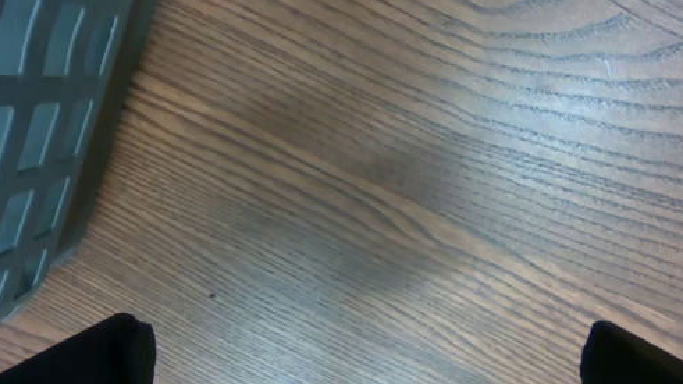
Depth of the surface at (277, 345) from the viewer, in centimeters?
25.5 centimeters
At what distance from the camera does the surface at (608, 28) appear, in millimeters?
199 millimeters
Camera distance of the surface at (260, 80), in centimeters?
22.7 centimeters
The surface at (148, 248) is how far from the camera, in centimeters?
25.5 centimeters
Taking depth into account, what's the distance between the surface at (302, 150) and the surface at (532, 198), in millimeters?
117 millimeters
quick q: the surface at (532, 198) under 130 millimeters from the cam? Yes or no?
no
